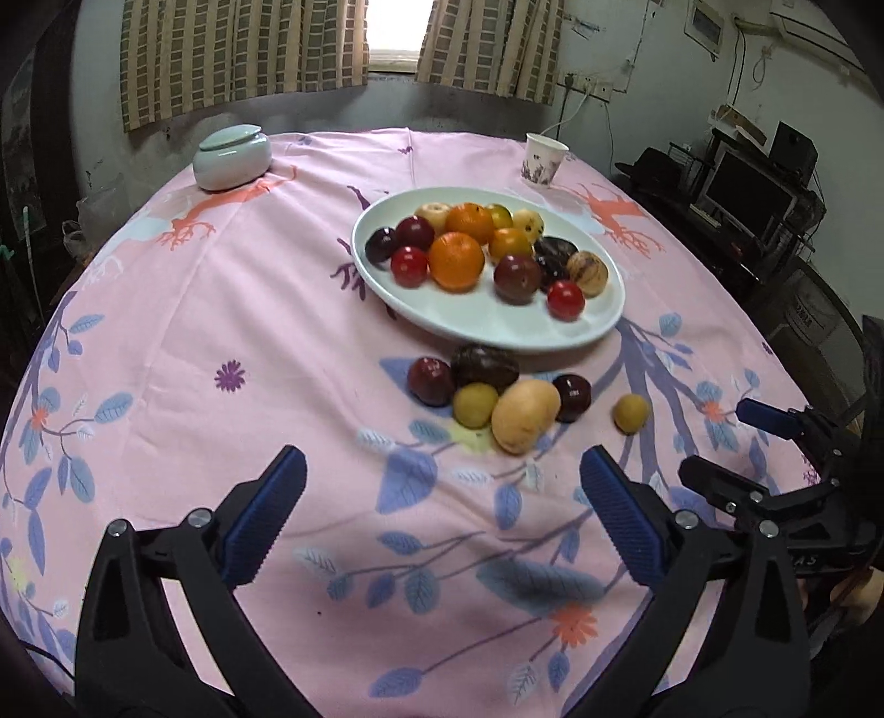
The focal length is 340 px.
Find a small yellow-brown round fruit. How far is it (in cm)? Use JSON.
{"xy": [477, 400], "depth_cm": 20.1}
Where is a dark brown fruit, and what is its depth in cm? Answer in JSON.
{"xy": [575, 392], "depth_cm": 21.0}
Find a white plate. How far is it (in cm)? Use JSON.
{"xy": [474, 315], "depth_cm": 26.9}
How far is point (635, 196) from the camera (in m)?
1.108
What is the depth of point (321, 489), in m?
0.168
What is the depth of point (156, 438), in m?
0.162
